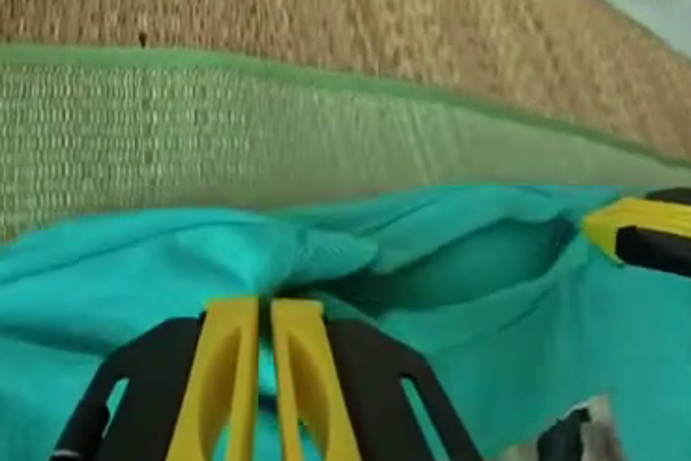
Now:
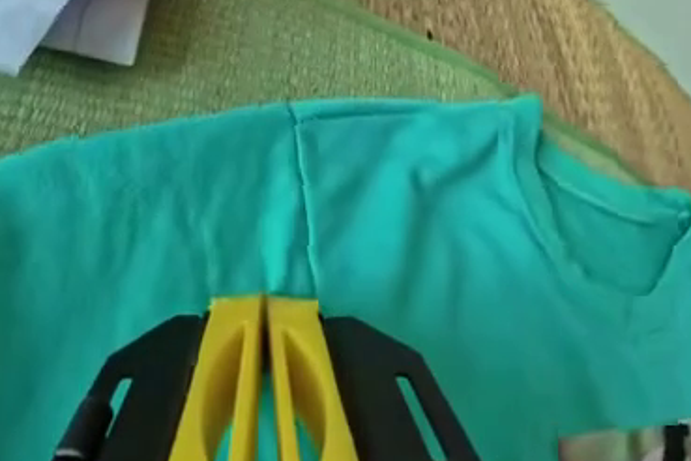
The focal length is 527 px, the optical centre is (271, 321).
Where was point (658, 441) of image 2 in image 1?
[528, 460]
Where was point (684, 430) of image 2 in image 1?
[582, 416]
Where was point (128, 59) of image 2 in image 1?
out of view
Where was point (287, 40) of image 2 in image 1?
out of view
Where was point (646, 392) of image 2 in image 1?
[506, 399]
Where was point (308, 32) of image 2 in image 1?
out of view
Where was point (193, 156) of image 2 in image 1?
out of view
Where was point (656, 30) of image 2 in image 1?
out of view
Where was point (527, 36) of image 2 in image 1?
out of view
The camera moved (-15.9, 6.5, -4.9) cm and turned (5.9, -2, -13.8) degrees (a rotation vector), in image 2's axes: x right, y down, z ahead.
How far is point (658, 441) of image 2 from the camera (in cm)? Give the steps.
In image 1: (528, 460)
Lens distortion: too large to triangulate
Estimated depth: about 35.7 cm
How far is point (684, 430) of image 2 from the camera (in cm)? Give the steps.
In image 1: (582, 416)
Lens distortion: too large to triangulate
Estimated depth: about 38.3 cm
